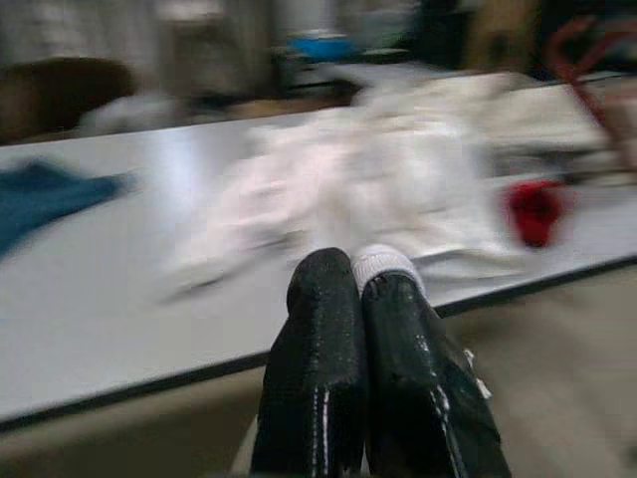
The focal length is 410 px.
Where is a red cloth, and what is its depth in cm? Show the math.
Location: (535, 204)
Opposite edges: (536, 182), (536, 246)
Size in pixels = 246 - 182 = 64 px
True size: about 6.2 cm
Depth = focal length * true size / size in pixels = 410 * 6.2 / 64 = 39.7 cm
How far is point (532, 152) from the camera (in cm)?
44.0
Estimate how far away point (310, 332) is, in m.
0.07
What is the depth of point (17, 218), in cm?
47.5
